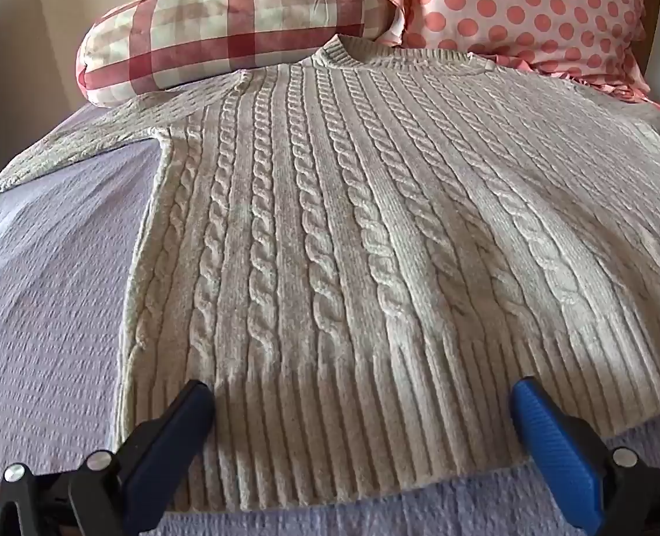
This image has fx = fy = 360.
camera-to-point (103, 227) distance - 7.8 inches
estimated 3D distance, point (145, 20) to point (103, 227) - 13.2 inches
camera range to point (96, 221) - 8.0 inches
